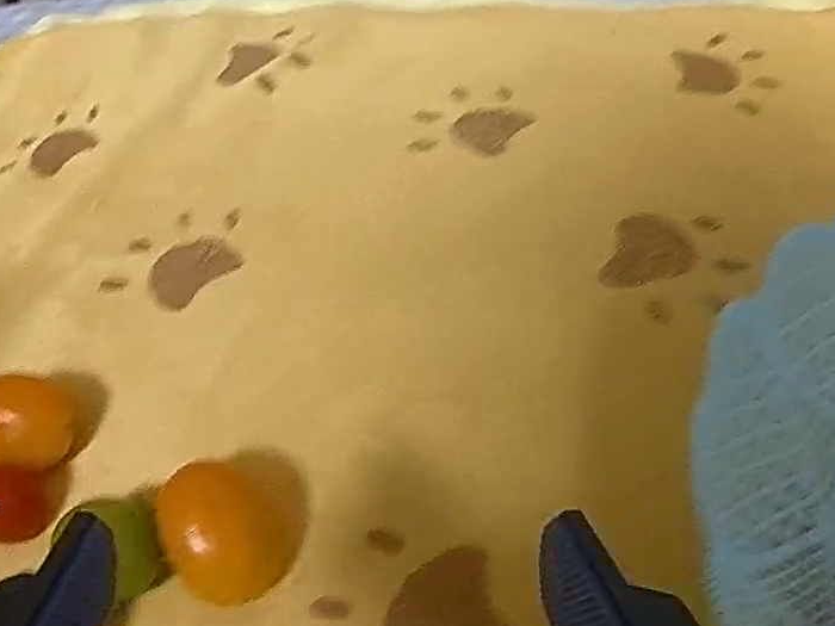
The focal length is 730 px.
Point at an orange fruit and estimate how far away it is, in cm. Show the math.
Location: (220, 532)
Endpoints: (174, 475), (264, 592)
Span in the image = sqrt((264 - 174)**2 + (592 - 475)**2) = 148 px
Real span ~ 4.2 cm
Depth = focal length * real span / span in the image = 730 * 4.2 / 148 = 20.7 cm
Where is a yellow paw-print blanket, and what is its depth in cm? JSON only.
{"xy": [419, 258], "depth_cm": 29.0}
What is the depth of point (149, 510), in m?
0.214
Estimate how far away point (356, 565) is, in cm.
20.8
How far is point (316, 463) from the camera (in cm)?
23.4
